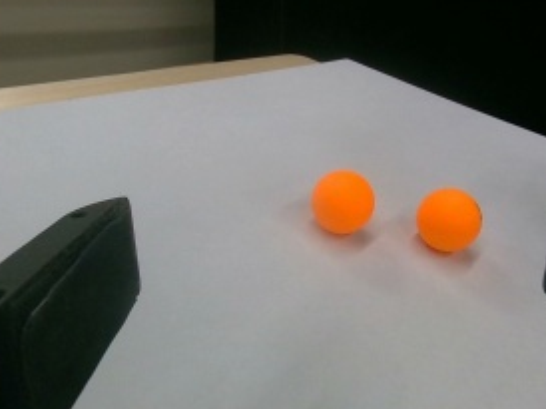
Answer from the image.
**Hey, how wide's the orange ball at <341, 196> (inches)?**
1.5 inches or so.

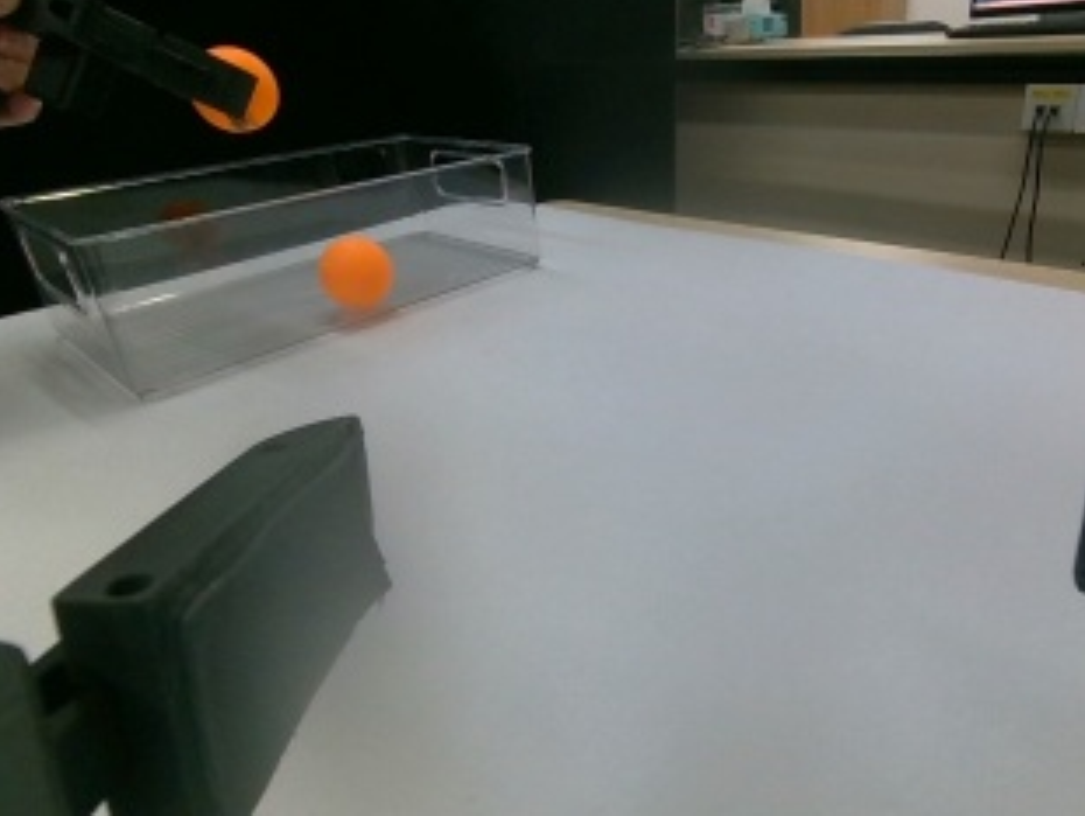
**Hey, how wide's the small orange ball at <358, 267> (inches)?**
1.5 inches or so.

